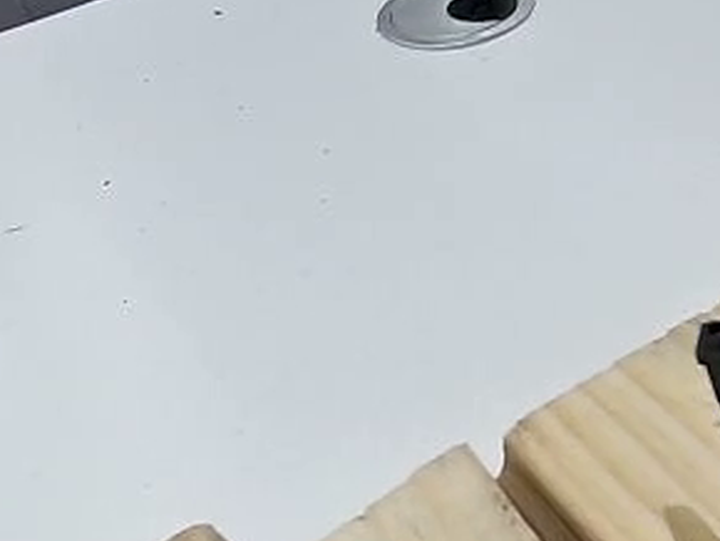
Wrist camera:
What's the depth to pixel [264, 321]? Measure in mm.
209 mm or so.
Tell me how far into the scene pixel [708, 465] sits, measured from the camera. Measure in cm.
Somewhere near 11.8 cm.
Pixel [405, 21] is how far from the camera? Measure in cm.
Depth: 33.7 cm.
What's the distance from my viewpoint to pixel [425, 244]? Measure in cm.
I'd say 22.0 cm.
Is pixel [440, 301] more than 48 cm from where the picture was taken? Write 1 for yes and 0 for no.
0
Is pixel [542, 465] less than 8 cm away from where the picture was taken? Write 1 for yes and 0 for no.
0
